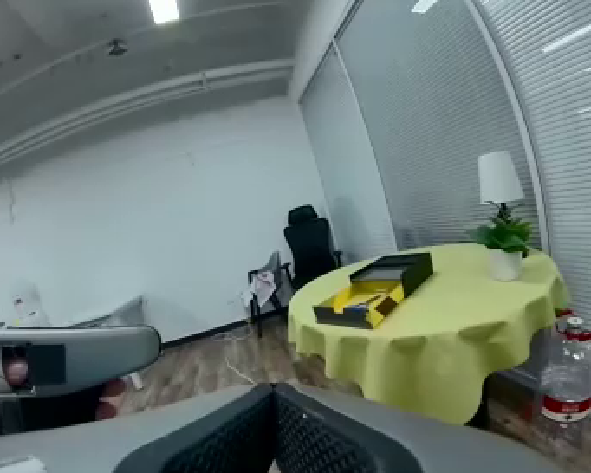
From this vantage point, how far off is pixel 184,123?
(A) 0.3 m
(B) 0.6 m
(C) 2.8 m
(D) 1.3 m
(C) 2.8 m
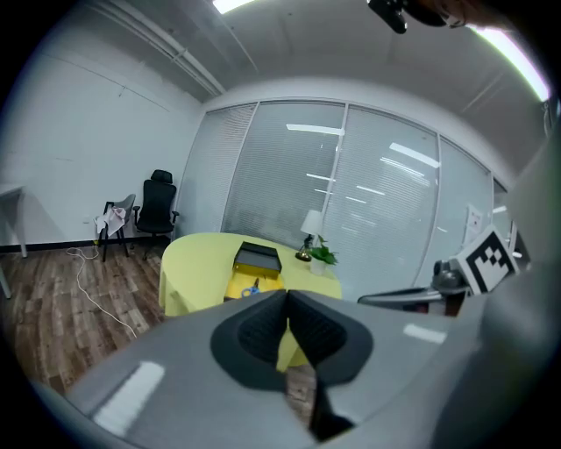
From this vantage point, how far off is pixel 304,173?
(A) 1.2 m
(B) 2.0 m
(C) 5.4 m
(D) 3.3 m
(A) 1.2 m
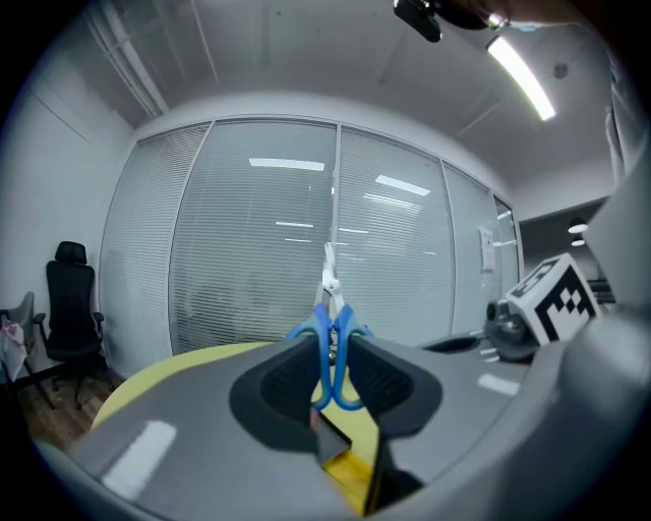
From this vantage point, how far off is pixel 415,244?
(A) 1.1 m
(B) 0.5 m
(A) 1.1 m
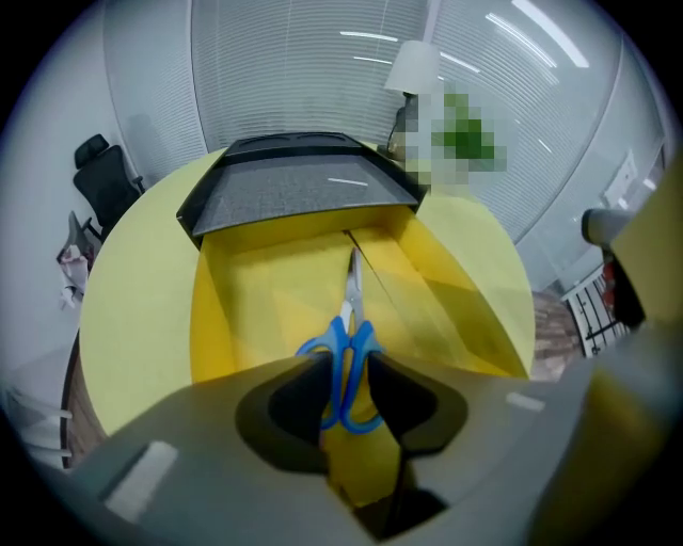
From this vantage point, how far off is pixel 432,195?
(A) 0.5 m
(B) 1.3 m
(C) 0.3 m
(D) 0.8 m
(C) 0.3 m
